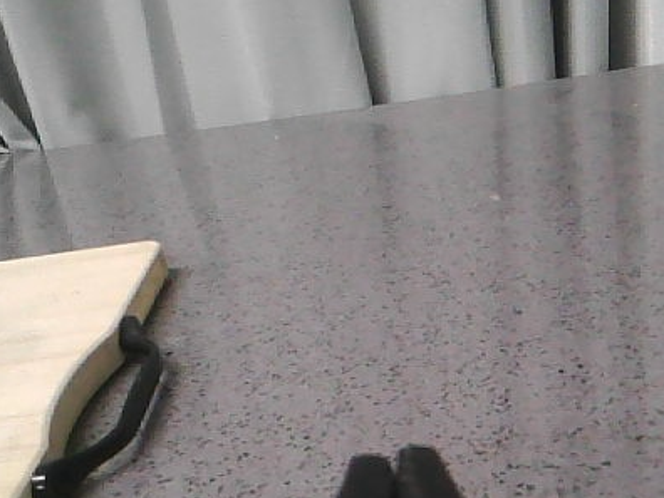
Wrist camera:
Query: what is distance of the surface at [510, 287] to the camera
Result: 35.8 cm.
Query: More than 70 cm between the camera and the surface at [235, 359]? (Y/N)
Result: N.
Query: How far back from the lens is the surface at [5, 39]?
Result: 72.3 cm.
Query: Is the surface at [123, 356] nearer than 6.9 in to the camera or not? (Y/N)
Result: N.
